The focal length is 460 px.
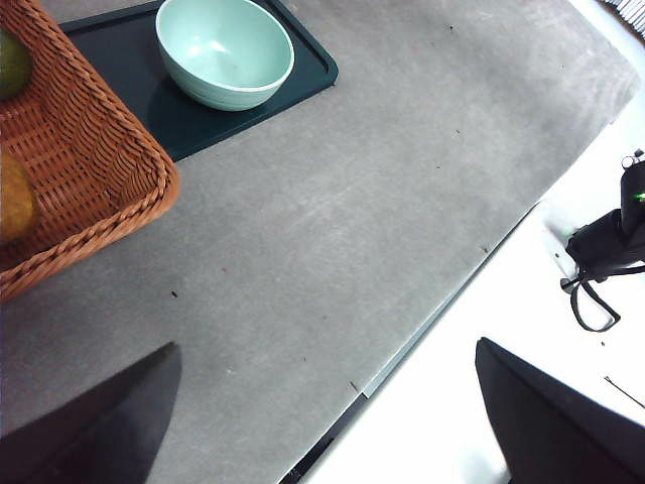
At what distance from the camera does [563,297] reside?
0.504m

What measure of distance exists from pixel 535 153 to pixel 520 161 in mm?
37

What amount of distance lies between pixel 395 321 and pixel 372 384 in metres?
0.062

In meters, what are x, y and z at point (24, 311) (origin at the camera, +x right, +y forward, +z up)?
(-0.204, 0.307, -0.046)

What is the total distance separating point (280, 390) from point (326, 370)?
0.134 ft

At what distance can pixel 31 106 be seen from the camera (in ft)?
1.176

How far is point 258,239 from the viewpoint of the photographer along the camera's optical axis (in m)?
0.396

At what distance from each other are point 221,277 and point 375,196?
183 mm

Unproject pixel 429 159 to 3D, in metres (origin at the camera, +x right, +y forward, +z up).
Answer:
(0.114, 0.523, 0.095)

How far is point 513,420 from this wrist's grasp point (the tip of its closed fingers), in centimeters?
4.6

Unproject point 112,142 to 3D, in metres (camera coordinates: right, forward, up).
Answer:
(-0.159, 0.336, 0.073)

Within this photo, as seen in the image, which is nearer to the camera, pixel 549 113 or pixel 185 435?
pixel 185 435

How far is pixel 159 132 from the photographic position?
1.316 feet

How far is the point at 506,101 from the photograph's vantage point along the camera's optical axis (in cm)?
63.3

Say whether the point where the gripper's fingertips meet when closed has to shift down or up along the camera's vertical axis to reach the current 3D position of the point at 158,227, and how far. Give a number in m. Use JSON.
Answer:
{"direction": "up", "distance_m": 0.042}

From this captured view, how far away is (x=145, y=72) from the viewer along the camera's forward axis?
425mm

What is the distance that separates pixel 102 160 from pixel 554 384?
1.128ft

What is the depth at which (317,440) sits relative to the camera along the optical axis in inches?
13.43

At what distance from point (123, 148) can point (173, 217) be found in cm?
6.7

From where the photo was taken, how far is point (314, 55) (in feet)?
1.715

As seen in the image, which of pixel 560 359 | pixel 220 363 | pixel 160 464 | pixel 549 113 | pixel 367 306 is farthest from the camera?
pixel 549 113

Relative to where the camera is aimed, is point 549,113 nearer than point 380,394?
No

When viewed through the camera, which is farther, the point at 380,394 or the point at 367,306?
the point at 367,306

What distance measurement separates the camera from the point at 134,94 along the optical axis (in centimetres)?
40.9

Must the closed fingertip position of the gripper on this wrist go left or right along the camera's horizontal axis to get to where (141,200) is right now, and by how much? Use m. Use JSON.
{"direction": "left", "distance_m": 0.126}

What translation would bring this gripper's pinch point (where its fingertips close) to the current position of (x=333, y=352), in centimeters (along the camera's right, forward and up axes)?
(0.1, 25.3, -6.1)

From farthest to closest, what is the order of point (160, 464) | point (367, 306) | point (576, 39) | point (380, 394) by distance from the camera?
point (576, 39), point (367, 306), point (380, 394), point (160, 464)
